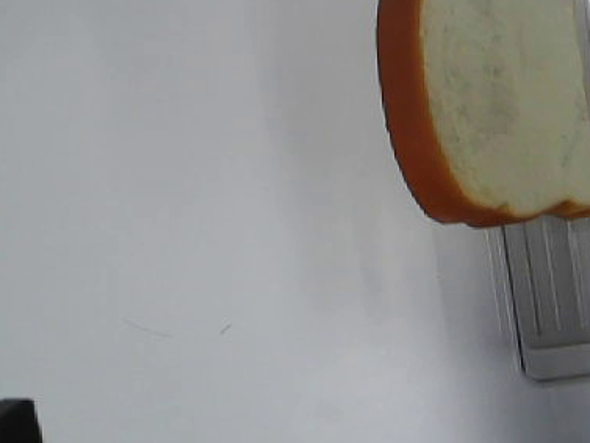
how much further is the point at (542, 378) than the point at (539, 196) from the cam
6.3 centimetres
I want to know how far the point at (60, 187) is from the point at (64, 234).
2.4 centimetres
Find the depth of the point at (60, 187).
40.6 centimetres
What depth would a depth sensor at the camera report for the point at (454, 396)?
37.2 centimetres
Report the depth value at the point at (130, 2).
40.4 centimetres
